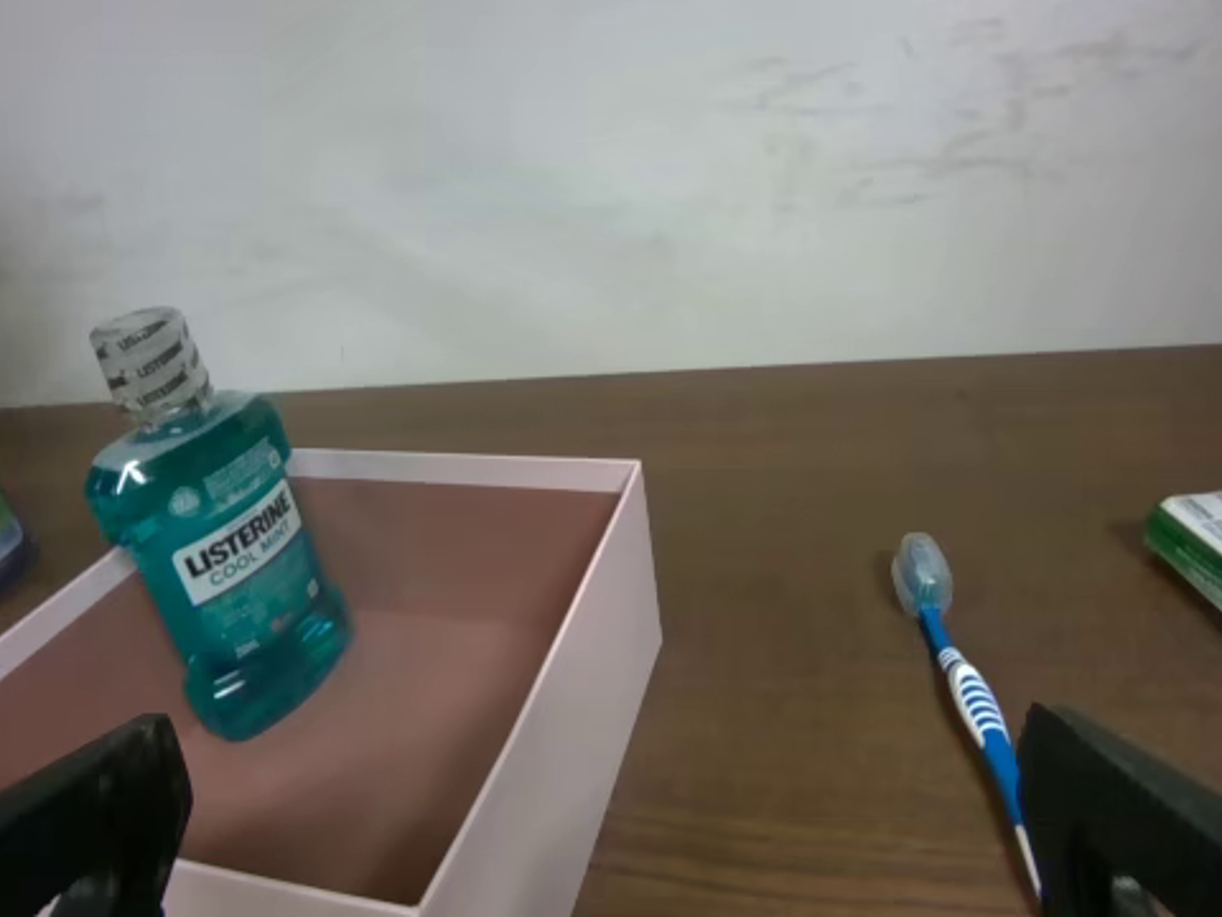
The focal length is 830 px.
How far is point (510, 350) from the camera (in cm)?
65.2
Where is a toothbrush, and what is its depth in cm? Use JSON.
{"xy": [920, 561], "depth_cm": 35.8}
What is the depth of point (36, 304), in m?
0.715
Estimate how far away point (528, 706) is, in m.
0.219
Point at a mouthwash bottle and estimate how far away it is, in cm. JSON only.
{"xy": [189, 495], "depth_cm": 29.8}
